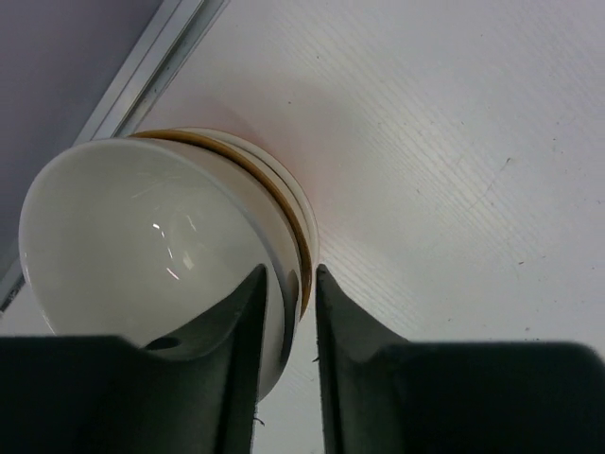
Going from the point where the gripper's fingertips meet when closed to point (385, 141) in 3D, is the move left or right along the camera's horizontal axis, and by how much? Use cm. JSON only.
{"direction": "right", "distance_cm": 5.3}

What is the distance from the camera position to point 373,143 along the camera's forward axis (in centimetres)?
21.9

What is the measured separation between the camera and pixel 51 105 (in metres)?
0.216

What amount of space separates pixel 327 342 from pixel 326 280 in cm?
3.8

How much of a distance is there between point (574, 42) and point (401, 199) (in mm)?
122

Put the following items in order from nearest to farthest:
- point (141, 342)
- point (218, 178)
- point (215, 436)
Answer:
point (215, 436), point (218, 178), point (141, 342)

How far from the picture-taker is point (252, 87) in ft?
0.694

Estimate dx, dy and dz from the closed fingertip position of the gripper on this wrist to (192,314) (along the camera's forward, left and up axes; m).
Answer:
(0.057, 0.057, -0.023)

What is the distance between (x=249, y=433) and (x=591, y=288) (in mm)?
247

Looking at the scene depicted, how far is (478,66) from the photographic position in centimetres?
20.1

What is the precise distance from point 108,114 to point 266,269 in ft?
0.526

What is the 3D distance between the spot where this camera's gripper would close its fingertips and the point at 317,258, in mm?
84

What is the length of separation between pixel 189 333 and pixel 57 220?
0.340 feet

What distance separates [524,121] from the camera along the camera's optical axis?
0.687ft

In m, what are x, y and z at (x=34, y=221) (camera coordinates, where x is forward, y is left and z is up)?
(0.140, 0.105, 0.003)

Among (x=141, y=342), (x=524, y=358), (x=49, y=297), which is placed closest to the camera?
(x=524, y=358)

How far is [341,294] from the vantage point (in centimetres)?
11.8

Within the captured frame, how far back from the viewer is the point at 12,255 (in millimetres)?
269

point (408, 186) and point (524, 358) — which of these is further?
point (408, 186)

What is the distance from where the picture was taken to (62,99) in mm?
218

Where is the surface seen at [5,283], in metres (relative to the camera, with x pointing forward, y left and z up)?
(0.274, 0.228, -0.040)

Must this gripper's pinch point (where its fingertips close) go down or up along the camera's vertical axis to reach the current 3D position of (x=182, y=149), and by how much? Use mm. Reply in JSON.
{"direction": "up", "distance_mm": 53}

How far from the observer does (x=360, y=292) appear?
25.2 cm

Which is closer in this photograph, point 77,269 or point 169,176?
point 77,269

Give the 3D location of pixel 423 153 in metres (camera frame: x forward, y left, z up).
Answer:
(0.219, -0.068, 0.045)

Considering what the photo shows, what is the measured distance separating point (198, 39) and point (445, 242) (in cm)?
19.2
